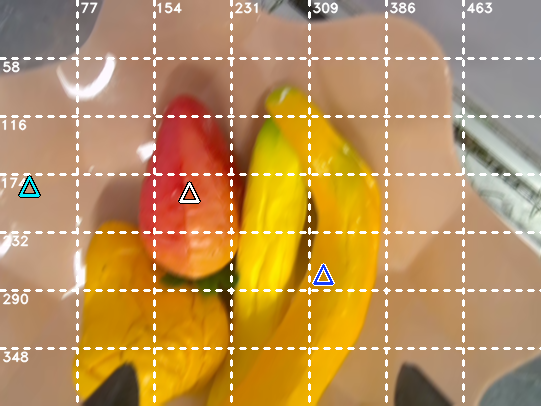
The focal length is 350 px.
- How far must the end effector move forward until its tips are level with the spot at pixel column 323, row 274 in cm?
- Approximately 5.2 centimeters.
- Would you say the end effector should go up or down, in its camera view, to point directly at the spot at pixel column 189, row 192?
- Up.
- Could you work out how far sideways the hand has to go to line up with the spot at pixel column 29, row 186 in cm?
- Left 10.9 centimeters.
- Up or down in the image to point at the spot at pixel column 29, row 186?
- Up.
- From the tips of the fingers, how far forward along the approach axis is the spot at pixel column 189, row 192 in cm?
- Approximately 6.5 centimeters.
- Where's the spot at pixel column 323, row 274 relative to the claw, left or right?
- Right.
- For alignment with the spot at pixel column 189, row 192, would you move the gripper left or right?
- Left.
